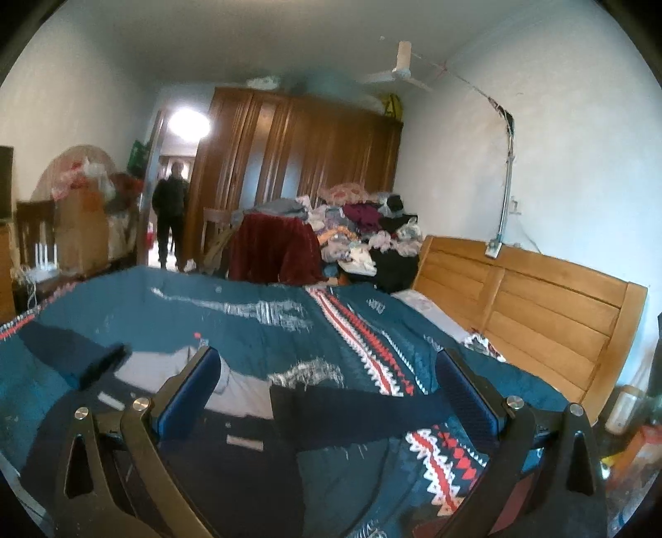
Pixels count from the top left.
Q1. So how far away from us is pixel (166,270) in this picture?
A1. 4.1 ft

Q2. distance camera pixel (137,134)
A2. 5.6 ft

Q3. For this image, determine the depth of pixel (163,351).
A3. 2.0 ft

